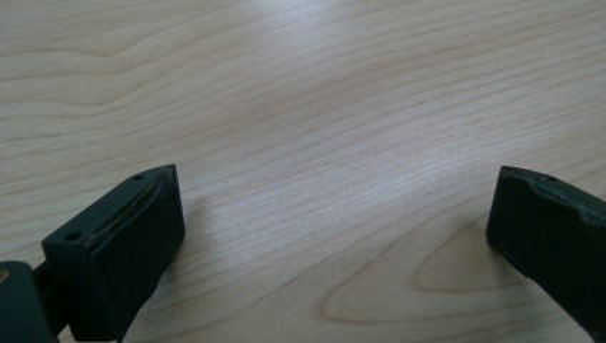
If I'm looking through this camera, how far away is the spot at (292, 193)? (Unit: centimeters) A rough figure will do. It's about 10 centimeters away.
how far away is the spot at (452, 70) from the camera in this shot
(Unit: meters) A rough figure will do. Somewhere near 0.12 meters.
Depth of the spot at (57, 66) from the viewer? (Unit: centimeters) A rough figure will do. Around 12 centimeters.
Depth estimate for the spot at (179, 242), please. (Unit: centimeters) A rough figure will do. About 9 centimeters.
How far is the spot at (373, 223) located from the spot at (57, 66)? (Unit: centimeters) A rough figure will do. ~14 centimeters
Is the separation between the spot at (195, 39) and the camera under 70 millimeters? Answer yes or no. No.
